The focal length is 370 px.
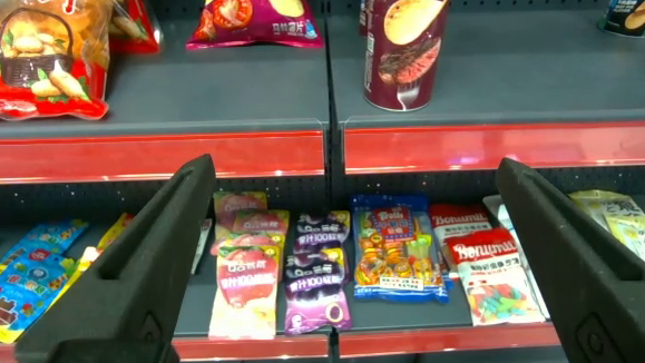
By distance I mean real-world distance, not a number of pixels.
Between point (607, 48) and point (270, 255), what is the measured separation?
0.580 m

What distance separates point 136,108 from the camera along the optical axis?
355 millimetres

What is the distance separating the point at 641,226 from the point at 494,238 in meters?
0.323

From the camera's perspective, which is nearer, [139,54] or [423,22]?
[423,22]

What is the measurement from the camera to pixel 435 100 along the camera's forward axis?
349 millimetres

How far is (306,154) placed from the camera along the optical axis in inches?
12.78

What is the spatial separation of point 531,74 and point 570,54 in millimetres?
90

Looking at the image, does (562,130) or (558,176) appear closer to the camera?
(562,130)

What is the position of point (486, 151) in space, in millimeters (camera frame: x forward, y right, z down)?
(323, 146, -26)

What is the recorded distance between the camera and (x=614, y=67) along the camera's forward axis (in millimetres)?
397

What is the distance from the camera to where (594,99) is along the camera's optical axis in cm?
33.8

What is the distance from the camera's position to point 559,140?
31.9 cm

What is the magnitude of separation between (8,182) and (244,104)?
0.238 m

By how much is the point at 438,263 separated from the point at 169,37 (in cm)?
56.5

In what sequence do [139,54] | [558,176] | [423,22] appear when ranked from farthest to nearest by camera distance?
[558,176]
[139,54]
[423,22]

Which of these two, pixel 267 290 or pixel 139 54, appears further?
pixel 267 290

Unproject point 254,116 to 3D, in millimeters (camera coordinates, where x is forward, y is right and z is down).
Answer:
(332, -61, -58)

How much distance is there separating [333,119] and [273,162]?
0.073m

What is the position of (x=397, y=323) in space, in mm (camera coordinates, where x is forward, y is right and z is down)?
(605, 125, 237)

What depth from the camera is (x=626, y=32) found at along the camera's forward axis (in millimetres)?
467

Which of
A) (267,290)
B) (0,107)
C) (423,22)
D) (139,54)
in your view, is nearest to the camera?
(423,22)

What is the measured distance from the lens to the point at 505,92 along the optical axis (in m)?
0.357

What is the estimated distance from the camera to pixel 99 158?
1.111 ft
